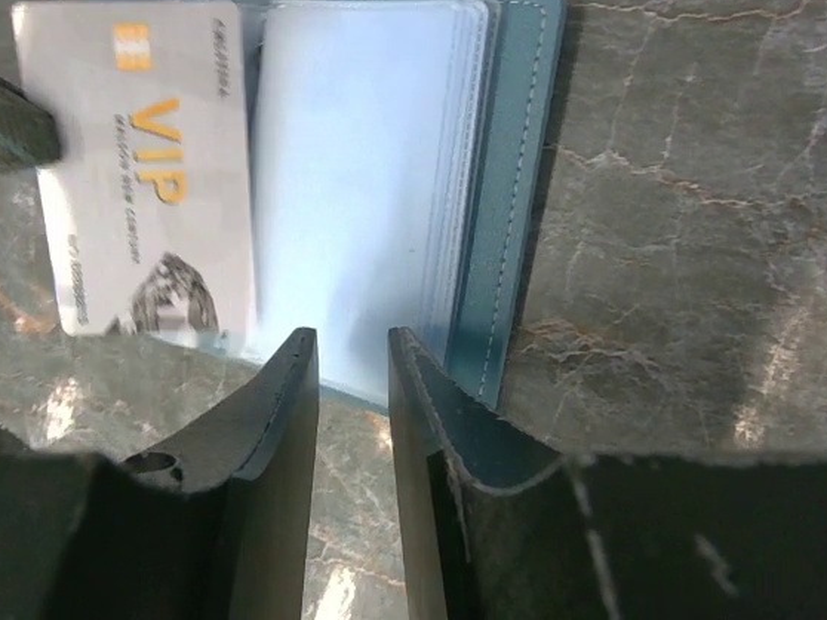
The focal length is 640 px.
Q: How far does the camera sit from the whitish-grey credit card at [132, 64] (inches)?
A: 6.2 inches
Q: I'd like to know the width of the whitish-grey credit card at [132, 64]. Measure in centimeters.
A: 5.3 centimeters
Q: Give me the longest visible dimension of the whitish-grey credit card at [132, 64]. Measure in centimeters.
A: 8.5 centimeters
